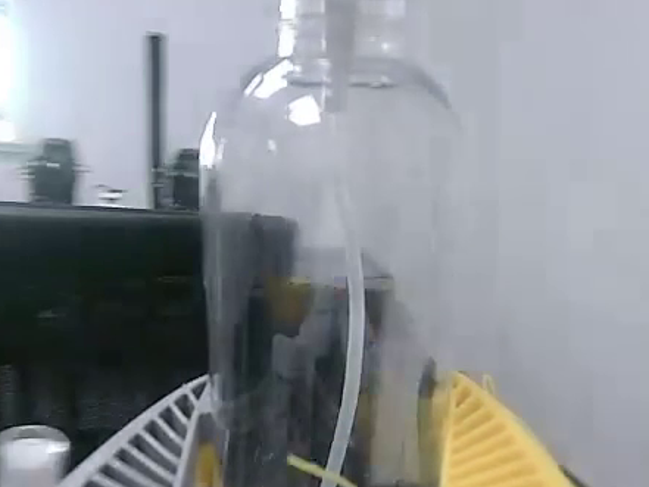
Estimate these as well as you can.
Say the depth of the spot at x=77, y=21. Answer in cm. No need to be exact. About 176 cm from the camera.
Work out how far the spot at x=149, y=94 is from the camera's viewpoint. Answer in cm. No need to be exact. 173 cm, roughly.
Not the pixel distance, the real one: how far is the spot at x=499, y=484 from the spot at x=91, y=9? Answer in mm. 1883 mm or so.
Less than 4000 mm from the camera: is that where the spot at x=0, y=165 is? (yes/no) Yes.
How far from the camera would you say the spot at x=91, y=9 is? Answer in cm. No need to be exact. I'd say 175 cm.
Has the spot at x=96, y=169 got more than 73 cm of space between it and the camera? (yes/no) Yes.
